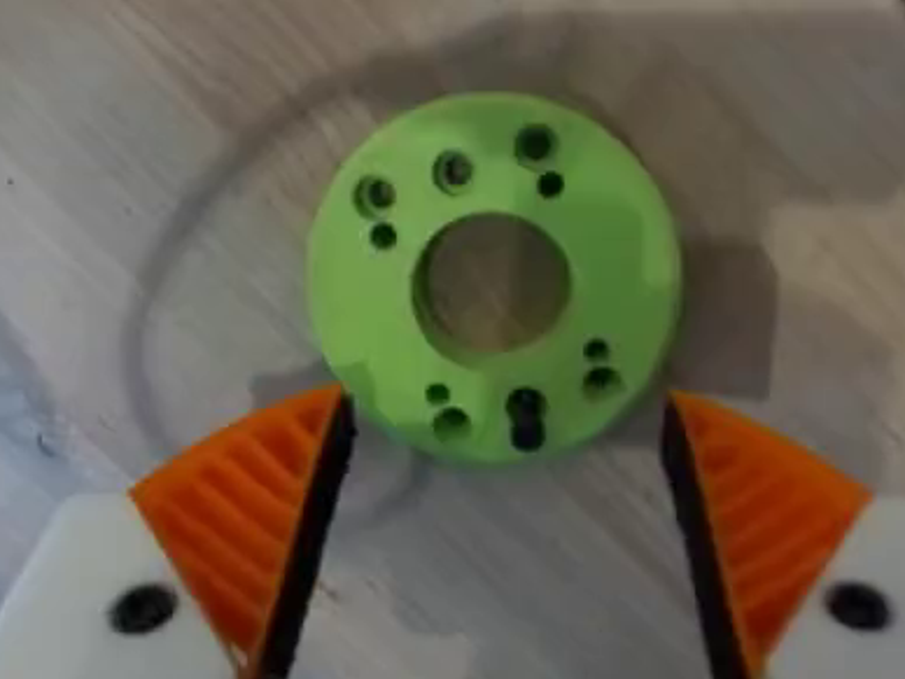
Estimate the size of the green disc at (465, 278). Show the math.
True size ≈ 8.6 cm
Endpoints: (309, 278), (679, 278)
Size in the image = 679 - 309 = 370 px
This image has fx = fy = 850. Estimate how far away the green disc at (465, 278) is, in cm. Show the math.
Depth = focal length * true size / size in the image = 850 * 8.6 / 370 = 19.8 cm
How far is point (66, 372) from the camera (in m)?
0.233
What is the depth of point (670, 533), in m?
0.238
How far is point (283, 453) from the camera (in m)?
0.182
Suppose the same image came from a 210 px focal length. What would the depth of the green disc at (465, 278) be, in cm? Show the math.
Depth = focal length * true size / size in the image = 210 * 8.6 / 370 = 4.9 cm
